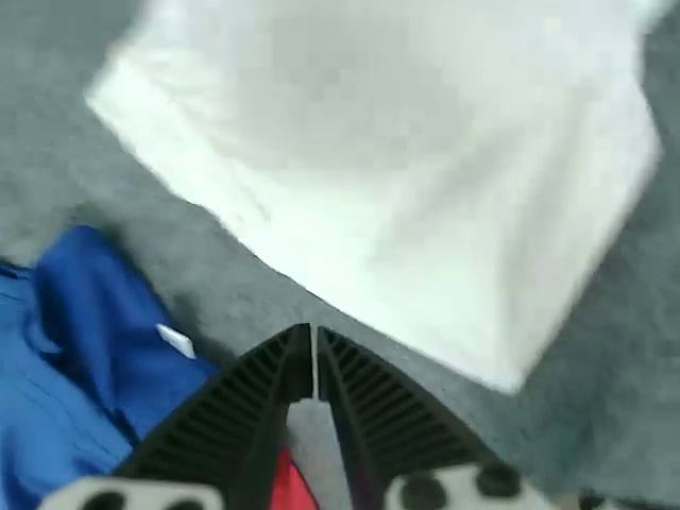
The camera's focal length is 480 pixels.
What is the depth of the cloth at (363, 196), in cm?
20.6
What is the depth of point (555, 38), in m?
0.186
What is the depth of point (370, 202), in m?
0.210
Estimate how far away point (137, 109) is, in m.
0.216
